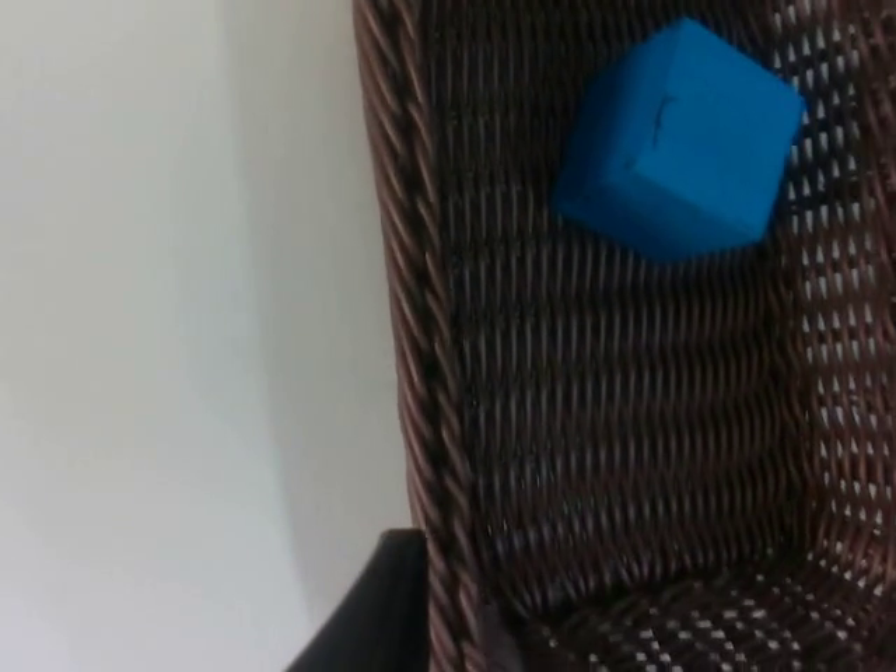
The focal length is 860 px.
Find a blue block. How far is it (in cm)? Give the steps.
Pixel: (681, 142)
Edges: (643, 254), (718, 36)
Span in pixels = sqrt((718 - 643)^2 + (254 - 36)^2) = 231 px
Actual span ≈ 7.3 cm
Distance = focal length * actual span / span in pixels = 860 * 7.3 / 231 = 27.2 cm
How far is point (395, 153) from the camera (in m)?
0.22
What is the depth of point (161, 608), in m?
0.26
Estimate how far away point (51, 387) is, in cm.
25.7
